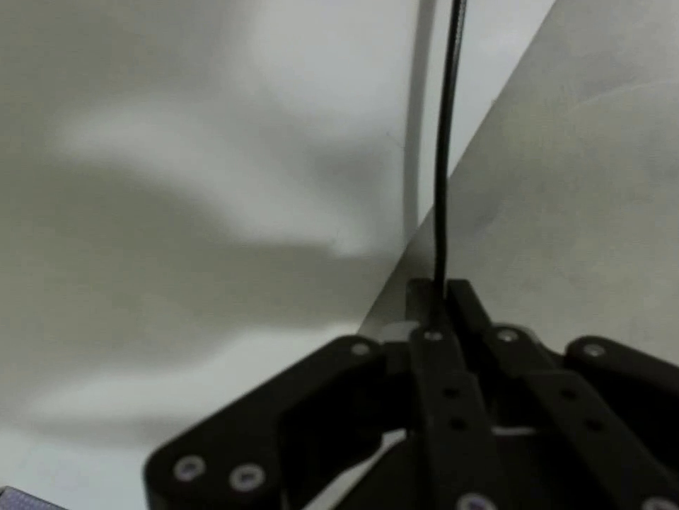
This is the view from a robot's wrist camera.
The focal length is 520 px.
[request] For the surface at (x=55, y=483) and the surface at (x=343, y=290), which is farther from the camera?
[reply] surface at (x=55, y=483)
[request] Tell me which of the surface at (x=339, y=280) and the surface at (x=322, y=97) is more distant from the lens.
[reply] surface at (x=339, y=280)
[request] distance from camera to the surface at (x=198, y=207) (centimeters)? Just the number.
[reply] 17.4
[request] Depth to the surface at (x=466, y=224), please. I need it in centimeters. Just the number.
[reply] 17.3
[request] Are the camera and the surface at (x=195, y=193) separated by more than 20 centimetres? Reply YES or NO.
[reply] NO
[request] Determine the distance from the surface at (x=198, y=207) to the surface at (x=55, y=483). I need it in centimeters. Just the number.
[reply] 16.5
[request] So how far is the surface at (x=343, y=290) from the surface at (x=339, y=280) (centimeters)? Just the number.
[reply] 0.4
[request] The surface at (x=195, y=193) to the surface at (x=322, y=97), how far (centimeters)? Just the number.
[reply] 5.3
